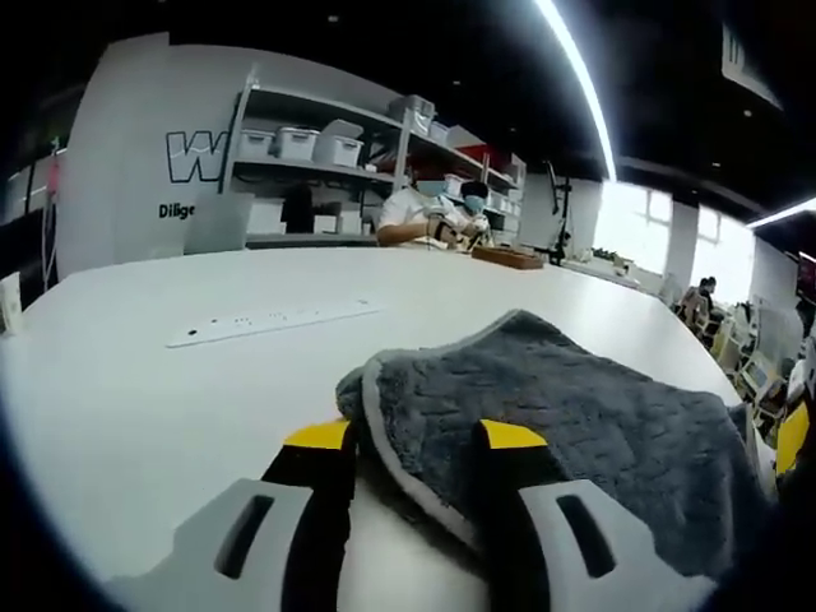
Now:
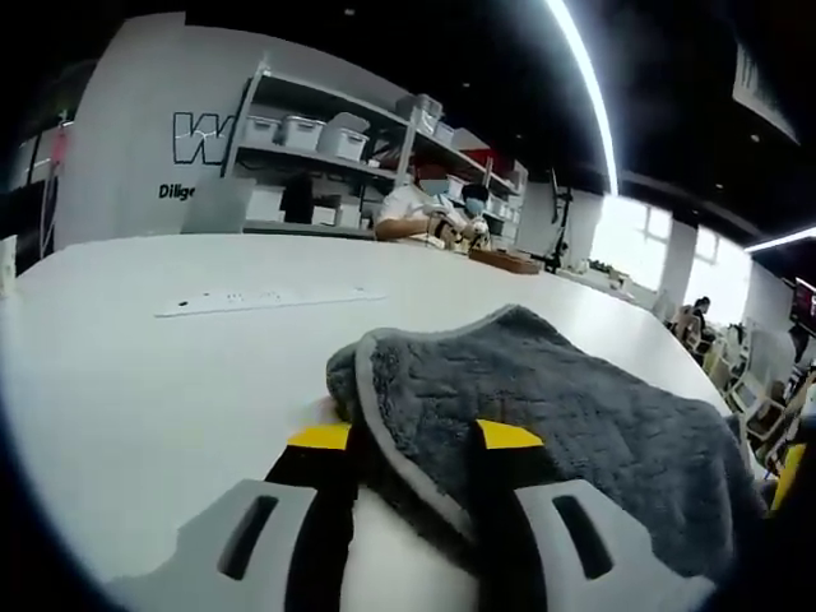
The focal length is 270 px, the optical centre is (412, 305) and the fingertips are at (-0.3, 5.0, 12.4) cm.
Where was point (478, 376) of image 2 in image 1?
[482, 389]
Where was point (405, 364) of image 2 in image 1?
[410, 385]
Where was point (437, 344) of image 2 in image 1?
[442, 359]
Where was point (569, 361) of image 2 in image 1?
[573, 364]
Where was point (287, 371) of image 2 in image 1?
[294, 391]
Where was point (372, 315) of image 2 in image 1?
[377, 329]
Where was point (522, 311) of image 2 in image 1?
[525, 316]
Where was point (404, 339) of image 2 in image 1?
[409, 359]
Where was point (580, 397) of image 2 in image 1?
[584, 402]
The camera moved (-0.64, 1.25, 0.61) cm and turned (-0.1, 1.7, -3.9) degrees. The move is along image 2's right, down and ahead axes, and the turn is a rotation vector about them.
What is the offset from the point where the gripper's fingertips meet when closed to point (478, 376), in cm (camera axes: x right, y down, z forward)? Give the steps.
Same point in image 1: (482, 389)
Lens distortion: too large to triangulate
Estimated depth: about 15.7 cm
Right of the camera: about 4.0 cm
Down from the camera: about 4.3 cm
Offset = (right, down, depth) - fingertips = (4.0, 4.3, 15.7) - (-0.3, 5.0, 12.4) = (4.3, -0.7, 3.3) cm
Between the fingers? no
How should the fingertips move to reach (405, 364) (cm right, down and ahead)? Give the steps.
Same point in image 1: (410, 385)
Lens distortion: small
With the camera's turn undone = (410, 385) rotated by (0.1, -1.7, 3.9) degrees = (397, 384)
Shift in y = 384 - 364 = 20 px
Pixels from centre = 384 - 305 = 79 px
Depth = (focal length * move down - pixels from centre * move ahead) / shift = (270 * 1.25 - 79 * 0.61) / 20 = (337.5 - 48.19) / 20 = 289.31 / 20 = 14.5 cm
Right of the camera = (x - centre x) * depth / focal length = (405 - 412) * 14.5 / 270 = -0.4 cm
Down from the camera = (y - centre y) * depth / focal length = (364 - 305) * 14.5 / 270 = 3.2 cm
Offset = (right, down, depth) - fingertips = (-0.4, 3.2, 14.5) - (-0.3, 5.0, 12.4) = (-0.1, -1.8, 2.1) cm
Between the fingers? no
